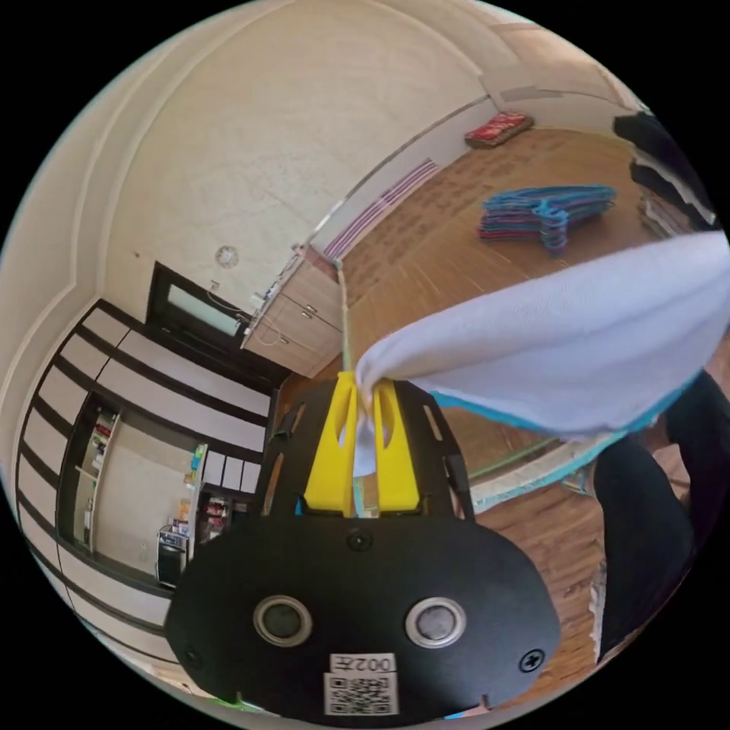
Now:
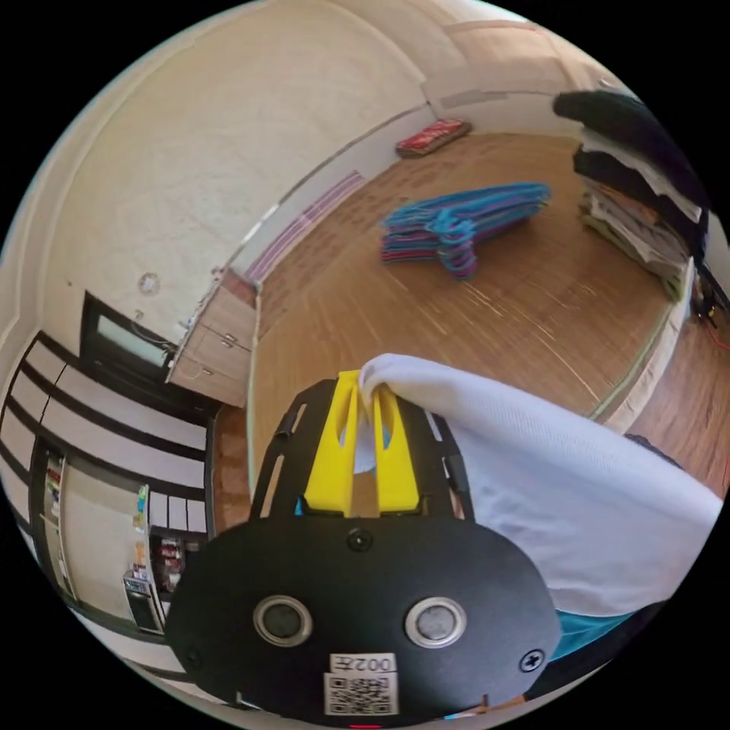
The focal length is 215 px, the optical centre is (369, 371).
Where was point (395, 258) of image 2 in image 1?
[495, 236]
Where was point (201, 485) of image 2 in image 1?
[260, 449]
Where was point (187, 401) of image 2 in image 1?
[253, 371]
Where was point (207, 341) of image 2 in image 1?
[287, 311]
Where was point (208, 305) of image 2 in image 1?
[291, 277]
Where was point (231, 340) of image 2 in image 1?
[311, 311]
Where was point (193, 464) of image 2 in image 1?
[254, 428]
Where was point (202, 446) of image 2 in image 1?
[265, 413]
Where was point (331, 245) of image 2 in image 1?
[419, 225]
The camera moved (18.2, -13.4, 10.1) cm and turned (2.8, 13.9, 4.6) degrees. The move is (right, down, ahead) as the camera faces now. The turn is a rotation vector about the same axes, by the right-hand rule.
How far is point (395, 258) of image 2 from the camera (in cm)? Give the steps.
Same point in image 1: (495, 236)
Lens distortion: too large to triangulate
Estimated depth ~ 67.7 cm
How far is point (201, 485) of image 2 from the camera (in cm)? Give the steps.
Same point in image 1: (260, 449)
Lens distortion: too large to triangulate
Estimated depth ~ 205.9 cm
